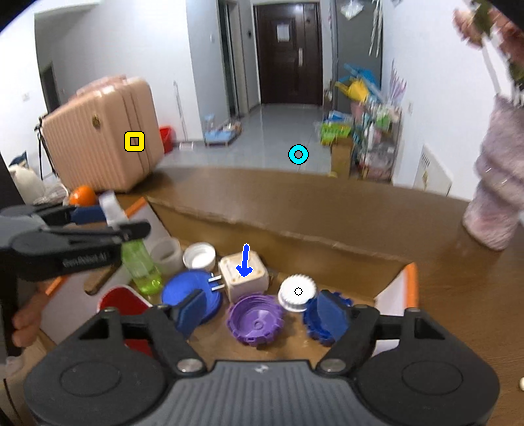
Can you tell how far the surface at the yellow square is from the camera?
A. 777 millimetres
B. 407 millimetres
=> B.
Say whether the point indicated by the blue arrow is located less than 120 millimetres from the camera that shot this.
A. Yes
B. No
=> B.
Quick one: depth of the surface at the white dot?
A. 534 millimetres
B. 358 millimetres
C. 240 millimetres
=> C.
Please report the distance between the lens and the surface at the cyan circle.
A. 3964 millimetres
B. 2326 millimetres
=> B.
